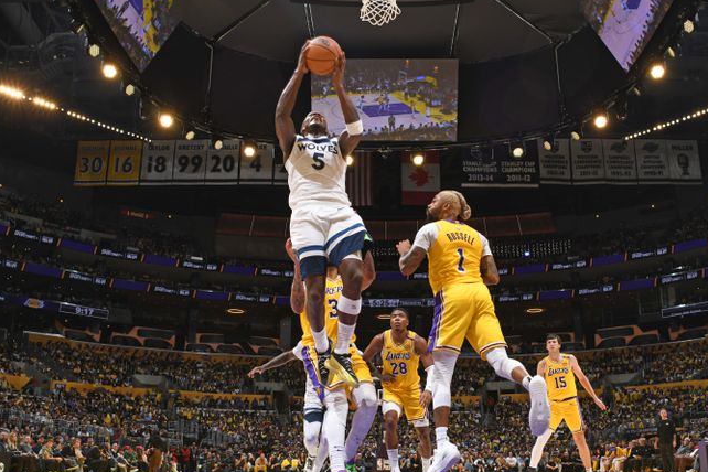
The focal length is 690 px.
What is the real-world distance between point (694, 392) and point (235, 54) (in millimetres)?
25613

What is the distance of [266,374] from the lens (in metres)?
38.0

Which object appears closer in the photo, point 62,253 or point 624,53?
point 624,53

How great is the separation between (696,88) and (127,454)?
28.3 metres

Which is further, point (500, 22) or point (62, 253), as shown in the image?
point (62, 253)

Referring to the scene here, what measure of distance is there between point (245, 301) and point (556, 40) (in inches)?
1012

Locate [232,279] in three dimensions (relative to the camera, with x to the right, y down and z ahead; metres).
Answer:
(-7.29, 2.61, 41.44)

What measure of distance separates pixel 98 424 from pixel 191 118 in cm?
1673

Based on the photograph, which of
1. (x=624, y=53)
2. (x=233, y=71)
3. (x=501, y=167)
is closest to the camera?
(x=624, y=53)

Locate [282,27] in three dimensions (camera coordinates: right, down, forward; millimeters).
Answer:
(-1677, -4945, 16265)

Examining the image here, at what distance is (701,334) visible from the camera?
116 feet

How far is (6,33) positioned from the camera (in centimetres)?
2769

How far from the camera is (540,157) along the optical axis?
94.0ft

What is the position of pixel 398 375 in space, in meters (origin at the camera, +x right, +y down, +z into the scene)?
(0.57, 1.78, 8.76)

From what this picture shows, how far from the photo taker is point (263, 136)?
1690 cm

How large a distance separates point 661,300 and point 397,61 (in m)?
27.6

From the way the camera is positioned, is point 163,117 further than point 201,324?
No

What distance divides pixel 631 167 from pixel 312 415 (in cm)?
2699

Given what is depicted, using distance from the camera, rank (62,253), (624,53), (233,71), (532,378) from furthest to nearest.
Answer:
(62,253)
(233,71)
(624,53)
(532,378)

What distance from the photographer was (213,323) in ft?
138

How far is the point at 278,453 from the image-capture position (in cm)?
2547

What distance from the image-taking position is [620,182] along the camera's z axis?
97.1 ft

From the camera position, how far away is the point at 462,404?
35676 millimetres
